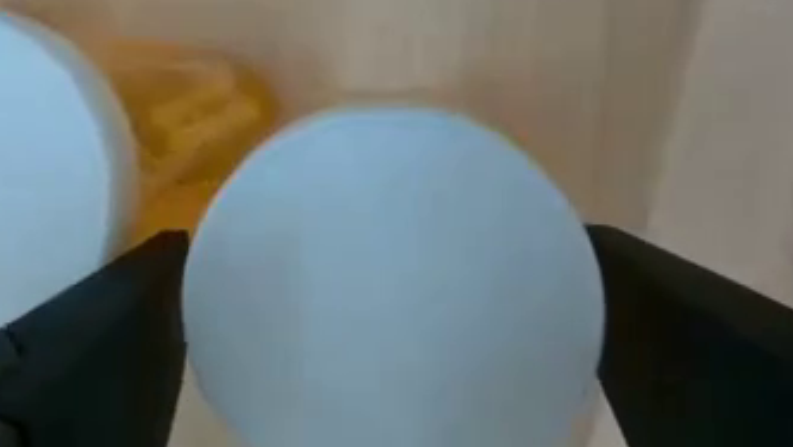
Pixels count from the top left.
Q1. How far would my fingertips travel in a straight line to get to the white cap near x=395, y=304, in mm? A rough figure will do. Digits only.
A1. 30

